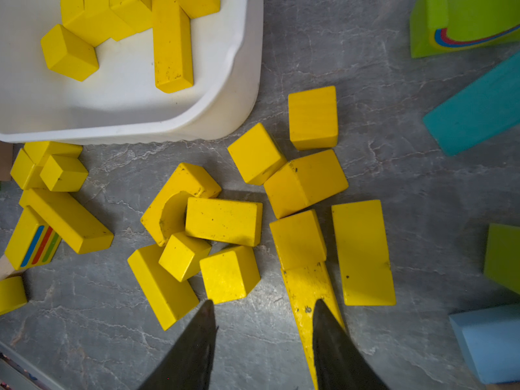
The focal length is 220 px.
Compare the small yellow block at <230, 274> with the white tub: which one is closer to the camera?
The small yellow block

teleop here, will the small yellow block at <230, 274> fit between the pads at 3 inches open? True or false?
True

